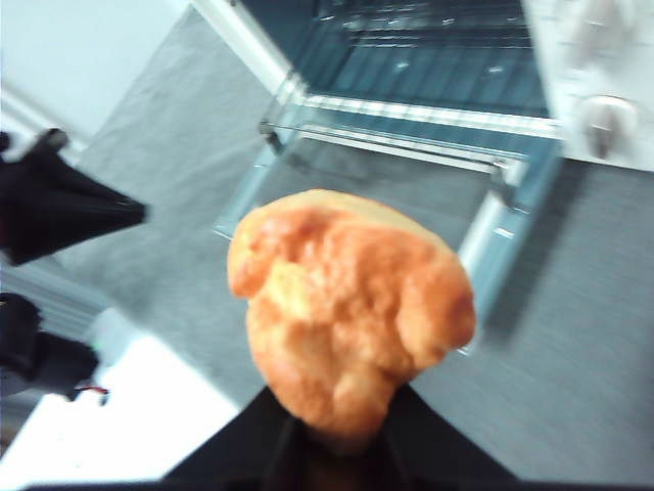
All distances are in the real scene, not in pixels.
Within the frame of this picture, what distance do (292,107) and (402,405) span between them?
0.477 metres

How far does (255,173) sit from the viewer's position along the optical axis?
1.800 ft

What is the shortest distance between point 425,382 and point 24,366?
15.52 inches

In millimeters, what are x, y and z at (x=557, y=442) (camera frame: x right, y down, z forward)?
(135, 121, 282)

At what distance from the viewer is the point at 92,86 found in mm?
1432

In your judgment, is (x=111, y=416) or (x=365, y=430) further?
(x=111, y=416)

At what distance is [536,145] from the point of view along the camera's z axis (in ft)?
1.120

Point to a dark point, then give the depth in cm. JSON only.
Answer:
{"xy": [72, 210], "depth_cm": 27.4}

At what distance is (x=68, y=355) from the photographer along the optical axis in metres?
0.501

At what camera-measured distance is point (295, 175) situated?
512 millimetres

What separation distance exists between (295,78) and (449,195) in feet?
0.664

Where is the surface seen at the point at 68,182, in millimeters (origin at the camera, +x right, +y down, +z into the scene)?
(-163, -38, 283)

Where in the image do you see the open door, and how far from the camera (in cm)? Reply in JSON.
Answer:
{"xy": [410, 173], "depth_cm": 43.3}

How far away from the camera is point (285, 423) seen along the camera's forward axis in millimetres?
81

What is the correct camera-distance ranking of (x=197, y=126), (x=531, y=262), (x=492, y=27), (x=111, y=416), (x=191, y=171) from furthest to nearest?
1. (x=197, y=126)
2. (x=191, y=171)
3. (x=111, y=416)
4. (x=492, y=27)
5. (x=531, y=262)

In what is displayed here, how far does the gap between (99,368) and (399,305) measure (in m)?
0.540

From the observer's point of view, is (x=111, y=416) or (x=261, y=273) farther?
(x=111, y=416)

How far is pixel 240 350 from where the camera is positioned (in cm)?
43.9

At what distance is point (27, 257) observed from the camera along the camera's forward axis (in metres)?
0.267
